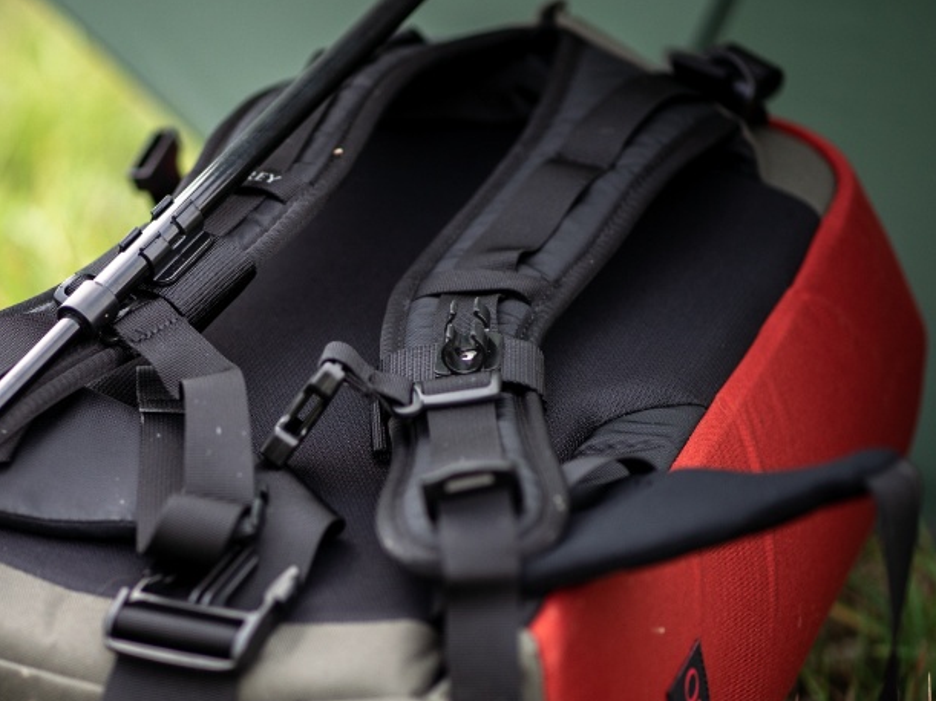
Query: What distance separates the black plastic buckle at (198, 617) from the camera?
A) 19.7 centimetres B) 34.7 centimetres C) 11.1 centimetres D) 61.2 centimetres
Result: D
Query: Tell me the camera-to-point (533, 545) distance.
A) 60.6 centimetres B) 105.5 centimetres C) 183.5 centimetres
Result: A
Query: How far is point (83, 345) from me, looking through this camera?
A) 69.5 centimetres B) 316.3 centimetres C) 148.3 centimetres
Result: A
